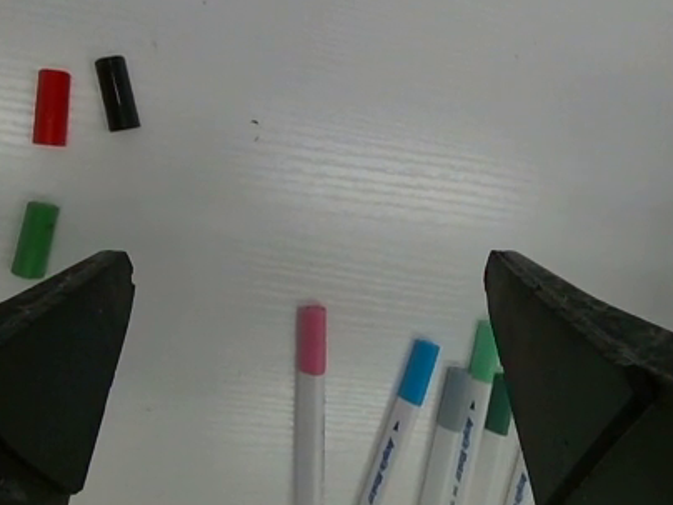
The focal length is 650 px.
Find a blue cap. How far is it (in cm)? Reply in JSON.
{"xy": [425, 352], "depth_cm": 32.5}
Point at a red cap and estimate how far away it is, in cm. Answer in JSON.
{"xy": [312, 330], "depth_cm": 30.3}
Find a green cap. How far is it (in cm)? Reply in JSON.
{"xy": [478, 369], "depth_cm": 33.6}
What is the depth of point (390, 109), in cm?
31.6
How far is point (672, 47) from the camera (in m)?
0.375
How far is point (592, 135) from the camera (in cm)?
35.8
